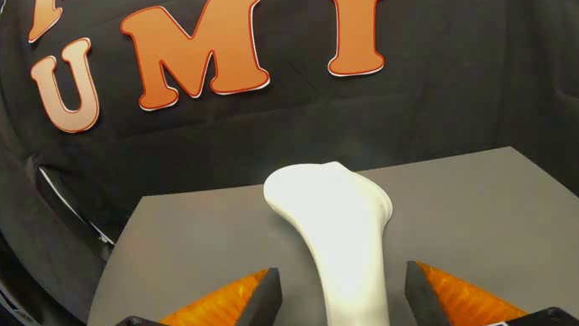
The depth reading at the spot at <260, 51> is 69.9 cm.
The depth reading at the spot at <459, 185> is 26.0 cm.
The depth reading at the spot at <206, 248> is 23.6 cm.
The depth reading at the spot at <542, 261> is 14.6 cm.
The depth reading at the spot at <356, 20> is 68.1 cm.
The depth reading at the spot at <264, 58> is 71.3 cm.
